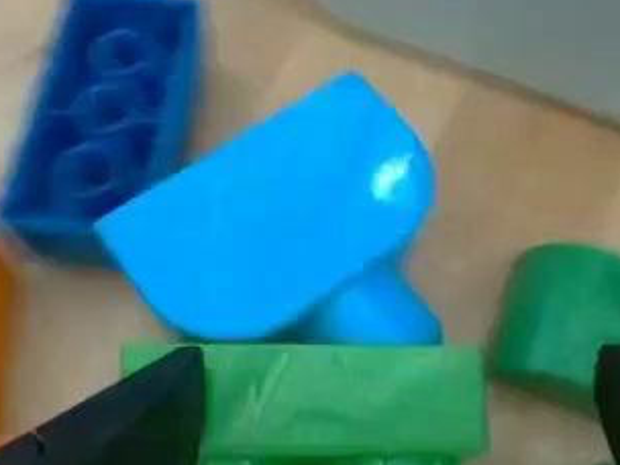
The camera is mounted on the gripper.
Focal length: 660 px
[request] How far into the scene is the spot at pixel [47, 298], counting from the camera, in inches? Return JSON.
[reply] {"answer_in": 5.8}
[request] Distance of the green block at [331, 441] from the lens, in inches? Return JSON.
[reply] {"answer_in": 4.2}
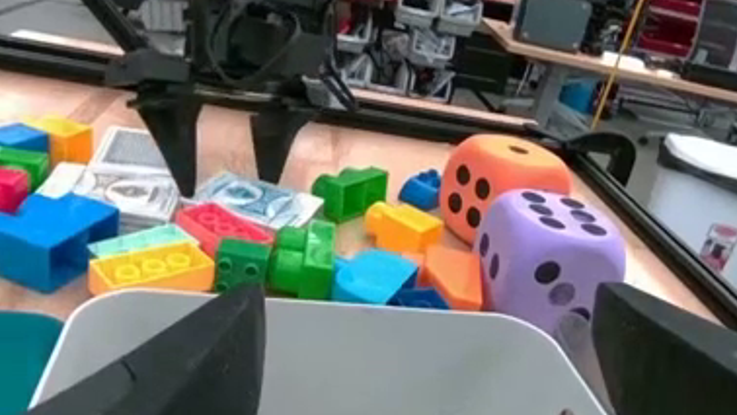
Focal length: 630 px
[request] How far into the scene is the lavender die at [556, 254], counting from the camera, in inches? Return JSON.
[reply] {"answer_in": 15.0}
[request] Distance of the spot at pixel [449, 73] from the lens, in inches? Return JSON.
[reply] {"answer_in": 93.8}
